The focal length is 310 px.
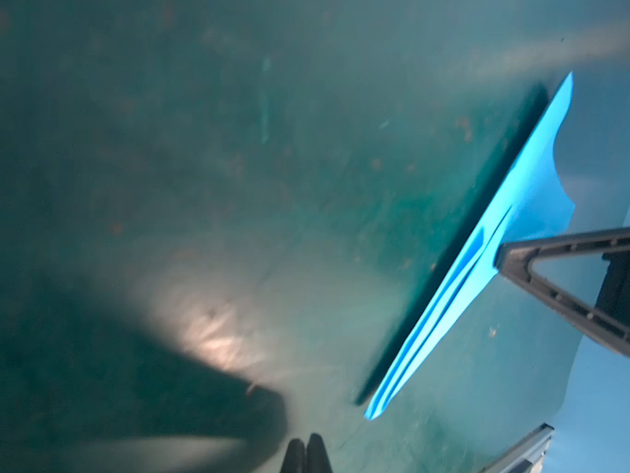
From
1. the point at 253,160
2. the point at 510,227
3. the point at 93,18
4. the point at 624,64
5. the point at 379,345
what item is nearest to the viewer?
the point at 93,18

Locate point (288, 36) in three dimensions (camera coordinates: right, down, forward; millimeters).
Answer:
(-6, -40, 70)

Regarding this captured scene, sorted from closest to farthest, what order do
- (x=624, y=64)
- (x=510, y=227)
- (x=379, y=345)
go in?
(x=379, y=345) → (x=510, y=227) → (x=624, y=64)

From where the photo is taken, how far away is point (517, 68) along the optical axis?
145 mm

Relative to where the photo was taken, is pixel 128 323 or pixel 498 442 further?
pixel 498 442

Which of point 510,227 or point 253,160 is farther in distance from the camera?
point 510,227

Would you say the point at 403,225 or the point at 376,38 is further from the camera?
the point at 403,225

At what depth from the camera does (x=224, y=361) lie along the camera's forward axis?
7.5 cm

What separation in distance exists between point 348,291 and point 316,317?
0.014 metres

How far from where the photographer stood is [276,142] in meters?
0.073

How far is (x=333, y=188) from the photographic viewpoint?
8.7cm

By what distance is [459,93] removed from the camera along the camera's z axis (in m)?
0.119

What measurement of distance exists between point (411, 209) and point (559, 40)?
0.133 meters

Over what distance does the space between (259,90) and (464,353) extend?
182mm

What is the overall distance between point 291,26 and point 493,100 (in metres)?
0.105

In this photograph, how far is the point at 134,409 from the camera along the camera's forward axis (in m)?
0.062

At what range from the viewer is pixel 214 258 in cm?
6.8

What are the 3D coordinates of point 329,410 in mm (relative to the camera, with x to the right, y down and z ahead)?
(5, 59, 107)

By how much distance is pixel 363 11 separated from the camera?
0.082m

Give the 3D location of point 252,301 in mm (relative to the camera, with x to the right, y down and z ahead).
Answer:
(-16, 16, 77)

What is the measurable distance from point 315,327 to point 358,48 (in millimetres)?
73

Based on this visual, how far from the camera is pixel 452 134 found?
0.122 metres

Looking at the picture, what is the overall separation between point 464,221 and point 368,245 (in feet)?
0.218
